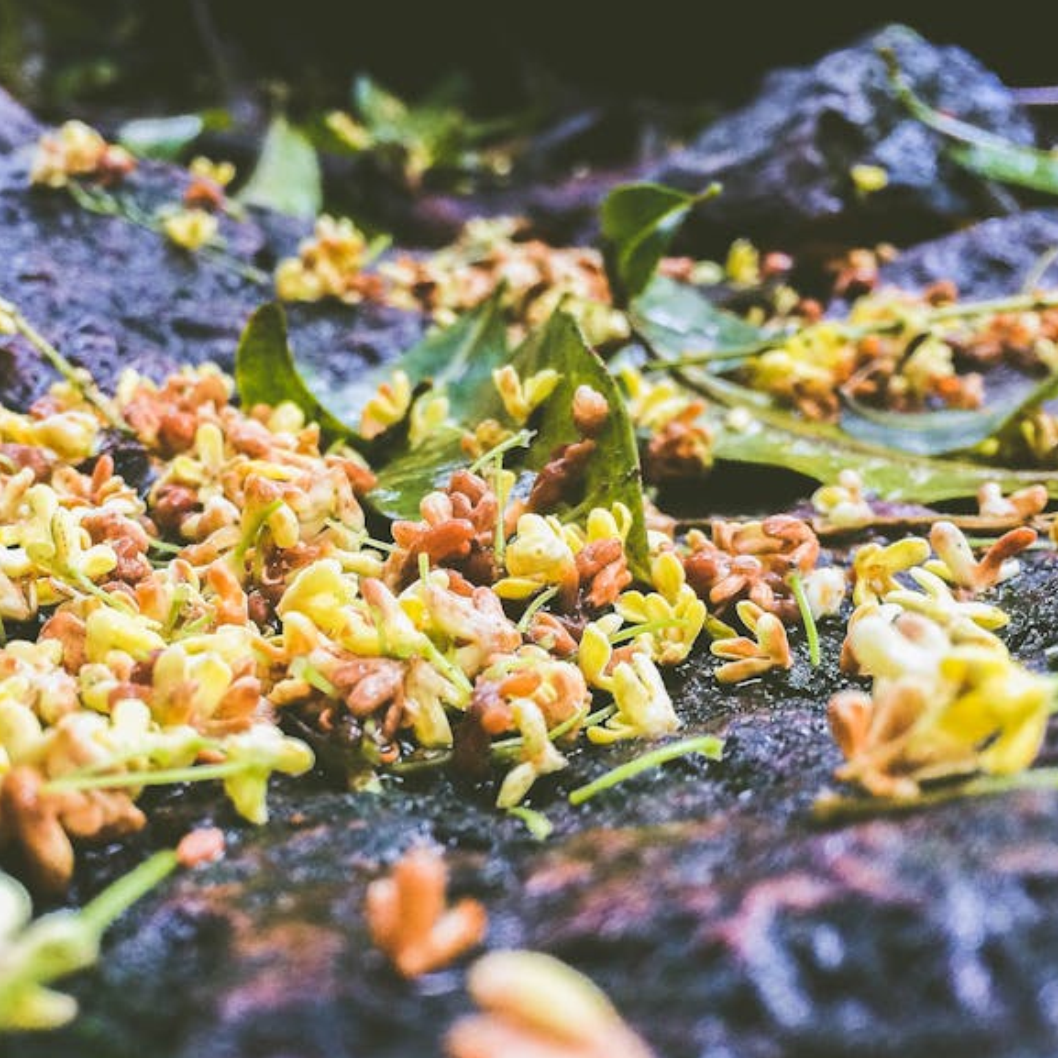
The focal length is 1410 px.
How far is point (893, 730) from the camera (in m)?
0.089
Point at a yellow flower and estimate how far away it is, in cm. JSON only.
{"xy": [4, 961], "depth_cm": 7.8}
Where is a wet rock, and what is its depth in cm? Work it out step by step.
Location: (842, 140)
Edges: (655, 176), (1018, 107)
Span in pixels = √((1018 - 655)² + (176 - 107)²) = 369 px
Actual span ≈ 7.4 cm
Depth = focal length × actual span / span in pixels = 1410 × 7.4 / 369 = 28.3 cm
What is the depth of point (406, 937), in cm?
8.2
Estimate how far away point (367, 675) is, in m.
0.107
